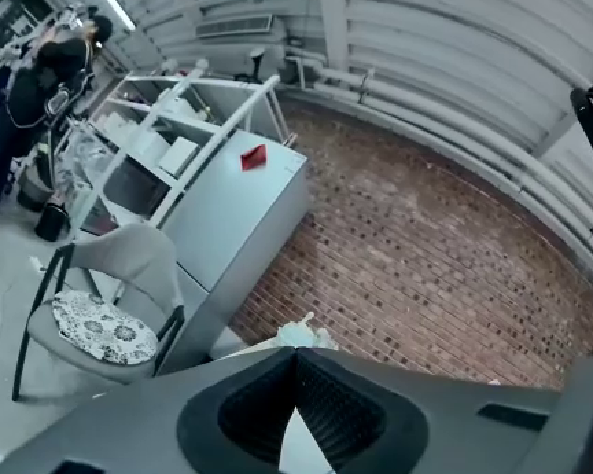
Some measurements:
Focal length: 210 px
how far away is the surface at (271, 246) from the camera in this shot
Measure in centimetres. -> 135.5 centimetres.
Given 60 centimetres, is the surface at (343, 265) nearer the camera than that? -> No.
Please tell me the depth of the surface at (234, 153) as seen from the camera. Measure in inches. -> 46.2 inches.
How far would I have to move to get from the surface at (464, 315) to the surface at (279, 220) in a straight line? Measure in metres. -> 1.482 metres.
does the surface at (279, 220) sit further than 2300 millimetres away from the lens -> No.
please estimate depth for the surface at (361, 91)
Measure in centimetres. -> 159.6 centimetres.
